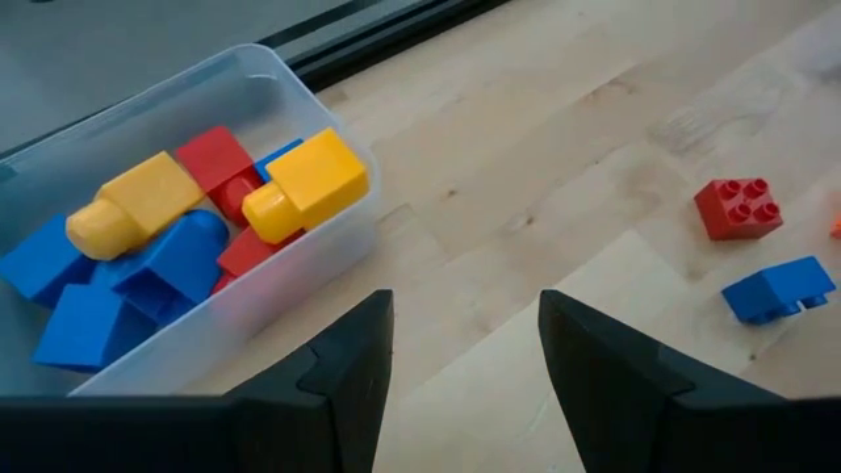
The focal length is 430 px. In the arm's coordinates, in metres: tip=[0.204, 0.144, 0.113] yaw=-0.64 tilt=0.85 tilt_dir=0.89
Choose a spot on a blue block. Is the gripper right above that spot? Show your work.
Blue block: pixel (97, 327)
Spot straight below the gripper: (432, 393)
Offset right in the image: about -0.158 m
Offset up in the image: about 0.022 m
Image right, in the arm's axes = (cos(yaw), sin(yaw)) = (cos(-0.64), sin(-0.64)) = (0.802, -0.597)
Image up, in the arm's axes = (-sin(yaw), cos(yaw)) = (0.597, 0.802)
Move = offset right * image right + offset up * image up = -0.158 * (0.802, -0.597) + 0.022 * (0.597, 0.802) = (-0.114, 0.112) m
New position = tip + move = (0.204, 0.144) + (-0.114, 0.112) = (0.090, 0.256) m
Distance to move = sqrt((-0.114)^2 + 0.112^2) = 0.160 m
Lined up (within 0.02 m)? 0.160 >= 0.02, so no
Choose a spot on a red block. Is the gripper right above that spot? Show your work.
Red block: pixel (737, 205)
Spot straight below the gripper: (432, 393)
Offset right in the image: about 0.173 m
Offset up in the image: about 0.098 m
Image right, in the arm's axes = (cos(yaw), sin(yaw)) = (cos(-0.64), sin(-0.64)) = (0.802, -0.597)
Image up, in the arm's axes = (-sin(yaw), cos(yaw)) = (0.597, 0.802)
Move = offset right * image right + offset up * image up = 0.173 * (0.802, -0.597) + 0.098 * (0.597, 0.802) = (0.197, -0.025) m
New position = tip + move = (0.204, 0.144) + (0.197, -0.025) = (0.401, 0.119) m
Distance to move = sqrt(0.197^2 + (-0.025)^2) = 0.199 m
Lined up (within 0.02 m)? 0.199 >= 0.02, so no
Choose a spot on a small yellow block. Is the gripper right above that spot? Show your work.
Small yellow block: pixel (317, 185)
Spot straight below the gripper: (432, 393)
Offset right in the image: about -0.057 m
Offset up in the image: about 0.080 m
Image right, in the arm's axes = (cos(yaw), sin(yaw)) = (cos(-0.64), sin(-0.64)) = (0.802, -0.597)
Image up, in the arm's axes = (-sin(yaw), cos(yaw)) = (0.597, 0.802)
Move = offset right * image right + offset up * image up = -0.057 * (0.802, -0.597) + 0.080 * (0.597, 0.802) = (0.002, 0.098) m
New position = tip + move = (0.204, 0.144) + (0.002, 0.098) = (0.206, 0.242) m
Distance to move = sqrt(0.002^2 + 0.098^2) = 0.098 m
Lined up (within 0.02 m)? 0.098 >= 0.02, so no
